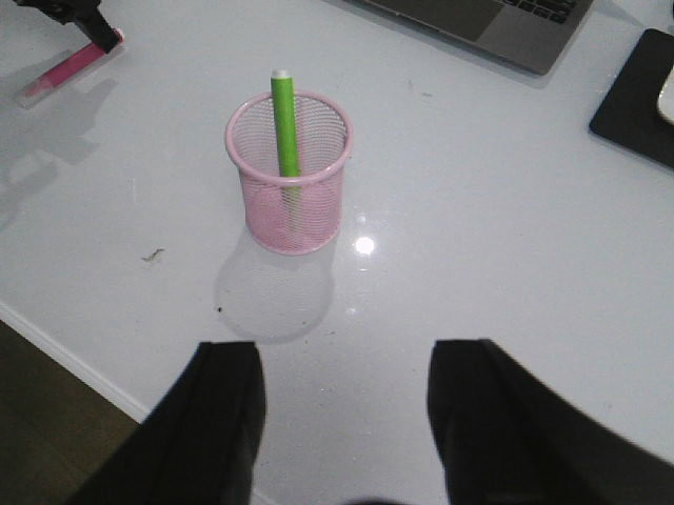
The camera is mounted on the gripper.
The point at [554, 25] further away than the point at [249, 255]?
1) No
2) Yes
Answer: 2
I'd like the distance from the camera to the point at [303, 320].
1) 39.3 centimeters
2) 24.7 centimeters
3) 99.6 centimeters
4) 62.6 centimeters
Answer: 1
Determine whether the point at [236, 200] is positioned at a distance of less than 95 centimeters from the camera.
1) Yes
2) No
Answer: 1
Camera distance of the point at [159, 175]?
1) 14.1 centimeters
2) 7.8 centimeters
3) 25.6 centimeters
4) 46.6 centimeters
Answer: 4
So is the point at [350, 315] further from the camera than 29 centimeters, would you say?
1) Yes
2) No
Answer: 1
